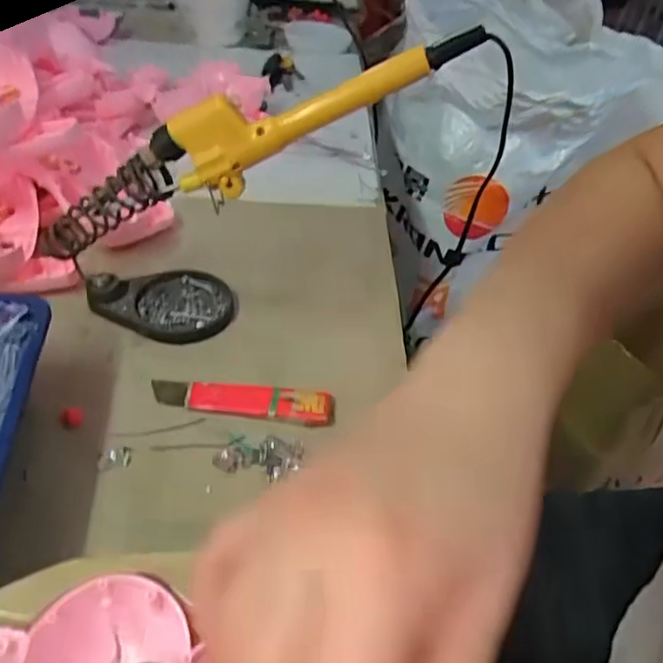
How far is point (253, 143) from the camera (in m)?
0.321
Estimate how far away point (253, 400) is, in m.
0.343
